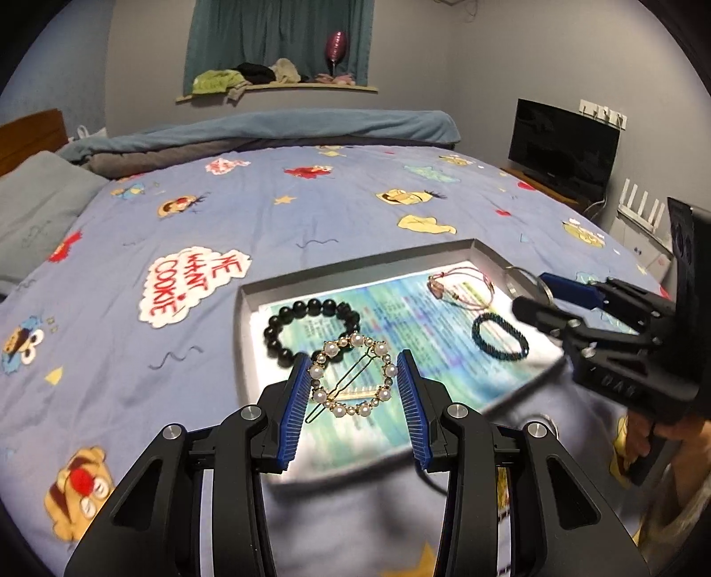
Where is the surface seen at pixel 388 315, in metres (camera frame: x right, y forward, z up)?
(0.032, 0.269, -0.022)

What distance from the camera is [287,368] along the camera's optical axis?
0.712 feet

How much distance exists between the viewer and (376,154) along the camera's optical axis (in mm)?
861

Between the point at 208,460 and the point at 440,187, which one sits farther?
the point at 440,187

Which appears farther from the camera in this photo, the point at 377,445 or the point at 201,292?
the point at 201,292

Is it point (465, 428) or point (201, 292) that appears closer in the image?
point (465, 428)

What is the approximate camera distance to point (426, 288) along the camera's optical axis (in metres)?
0.30

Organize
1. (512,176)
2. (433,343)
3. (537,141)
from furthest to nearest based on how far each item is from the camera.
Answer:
(537,141) → (512,176) → (433,343)

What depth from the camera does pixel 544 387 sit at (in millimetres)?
194

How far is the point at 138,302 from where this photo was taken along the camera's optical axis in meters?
0.25

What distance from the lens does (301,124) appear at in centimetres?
92.5

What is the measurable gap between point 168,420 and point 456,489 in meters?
0.21

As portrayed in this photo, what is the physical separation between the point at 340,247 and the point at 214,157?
0.76 metres

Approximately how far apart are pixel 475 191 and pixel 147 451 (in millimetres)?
743

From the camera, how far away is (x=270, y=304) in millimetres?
269

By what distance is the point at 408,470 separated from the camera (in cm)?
15.2

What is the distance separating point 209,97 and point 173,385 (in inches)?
85.89

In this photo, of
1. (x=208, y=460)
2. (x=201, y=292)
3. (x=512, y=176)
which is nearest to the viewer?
(x=208, y=460)

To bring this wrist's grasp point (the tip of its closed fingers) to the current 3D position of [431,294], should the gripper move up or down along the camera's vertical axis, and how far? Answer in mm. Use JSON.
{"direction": "up", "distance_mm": 33}

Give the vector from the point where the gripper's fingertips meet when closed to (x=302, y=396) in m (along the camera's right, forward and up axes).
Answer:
(-0.020, -0.031, -0.005)

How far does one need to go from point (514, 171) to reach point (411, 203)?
1.39 meters

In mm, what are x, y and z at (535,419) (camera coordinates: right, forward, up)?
(148, 172, -104)

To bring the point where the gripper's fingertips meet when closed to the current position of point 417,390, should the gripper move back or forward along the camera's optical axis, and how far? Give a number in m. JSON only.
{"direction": "back", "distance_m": 0.041}

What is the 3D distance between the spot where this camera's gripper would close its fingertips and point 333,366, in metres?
0.10

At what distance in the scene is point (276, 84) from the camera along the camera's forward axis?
1.58 m

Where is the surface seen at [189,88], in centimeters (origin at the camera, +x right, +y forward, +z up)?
(-121.6, 130.0, 150.2)

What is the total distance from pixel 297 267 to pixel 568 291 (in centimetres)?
28.5
